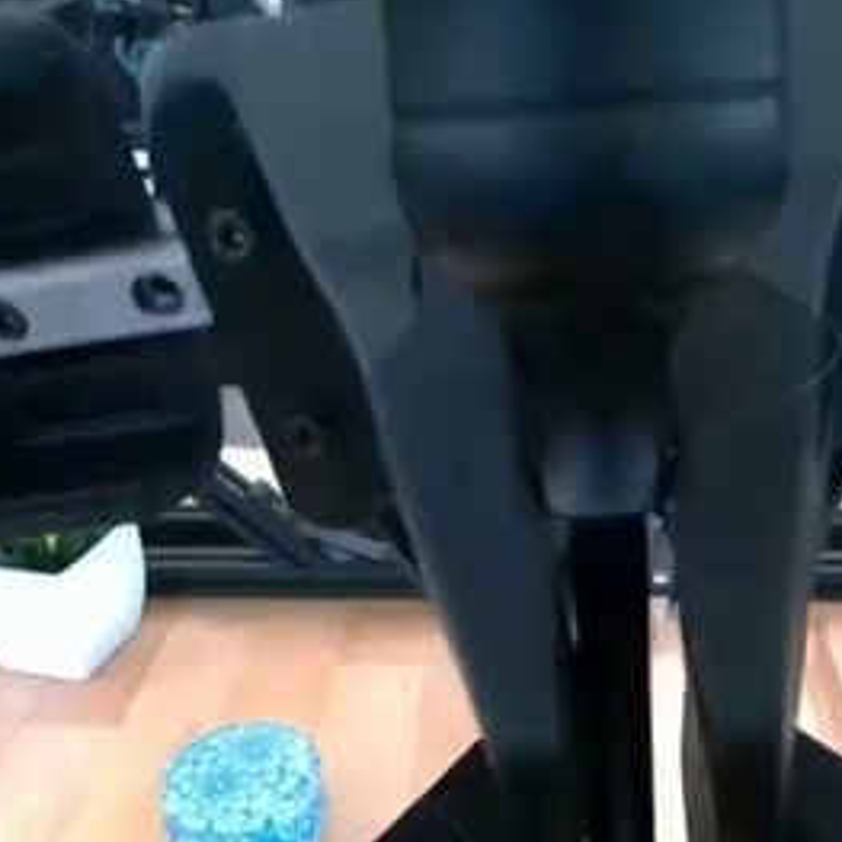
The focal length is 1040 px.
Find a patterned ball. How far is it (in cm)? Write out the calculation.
Location: (241, 789)
Edges: (161, 805), (324, 805)
Size in the image = 324 − 161 = 163 px
Actual size ≈ 6.1 cm
Distance from the camera = focal length × actual size / size in the image = 1040 × 6.1 / 163 = 38.9 cm
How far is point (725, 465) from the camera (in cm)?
8.2
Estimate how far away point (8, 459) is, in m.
0.143
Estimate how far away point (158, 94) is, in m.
0.108
